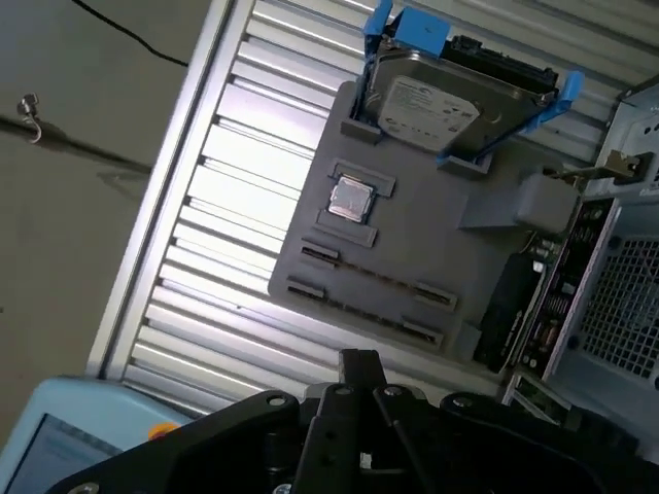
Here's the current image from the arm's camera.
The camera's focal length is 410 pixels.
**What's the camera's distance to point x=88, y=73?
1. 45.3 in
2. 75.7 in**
1

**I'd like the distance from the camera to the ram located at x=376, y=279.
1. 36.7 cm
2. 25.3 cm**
1

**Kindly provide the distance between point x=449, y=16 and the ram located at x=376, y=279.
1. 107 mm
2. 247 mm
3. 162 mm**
2

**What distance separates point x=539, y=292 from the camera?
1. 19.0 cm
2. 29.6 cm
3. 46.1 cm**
2

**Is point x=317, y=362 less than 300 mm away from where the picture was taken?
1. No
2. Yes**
1

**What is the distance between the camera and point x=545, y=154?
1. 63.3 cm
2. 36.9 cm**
2

